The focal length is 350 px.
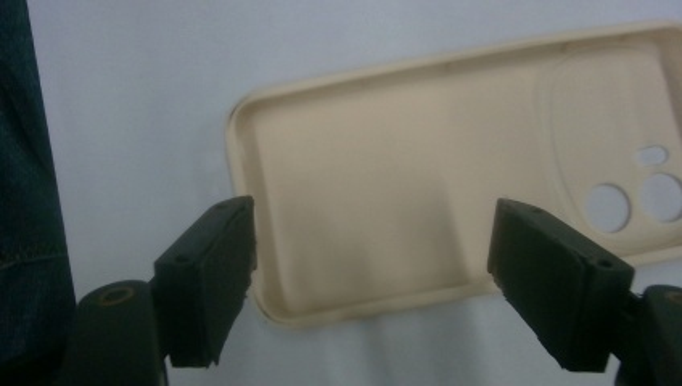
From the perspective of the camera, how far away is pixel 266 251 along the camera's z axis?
4.93 inches

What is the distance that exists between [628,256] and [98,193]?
19.3cm

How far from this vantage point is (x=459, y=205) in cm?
12.6

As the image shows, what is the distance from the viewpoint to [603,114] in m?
0.128

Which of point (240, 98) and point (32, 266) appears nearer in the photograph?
point (240, 98)

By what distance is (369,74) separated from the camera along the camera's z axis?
5.07 inches

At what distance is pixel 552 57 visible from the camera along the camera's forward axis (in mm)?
129

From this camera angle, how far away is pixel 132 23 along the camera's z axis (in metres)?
0.131

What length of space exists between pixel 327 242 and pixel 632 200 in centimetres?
11.1

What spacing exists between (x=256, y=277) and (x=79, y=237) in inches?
2.62

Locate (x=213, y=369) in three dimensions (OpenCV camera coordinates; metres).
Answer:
(-0.045, 0.062, 0.123)

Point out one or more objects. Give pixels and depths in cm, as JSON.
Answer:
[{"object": "beige case", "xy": [449, 169], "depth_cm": 12.6}]

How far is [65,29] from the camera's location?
5.17 inches

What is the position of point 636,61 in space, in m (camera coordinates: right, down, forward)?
(0.110, -0.049, 0.129)

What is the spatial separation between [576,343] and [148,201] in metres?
0.132

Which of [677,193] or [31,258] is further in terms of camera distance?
[31,258]

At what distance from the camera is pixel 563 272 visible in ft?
0.221
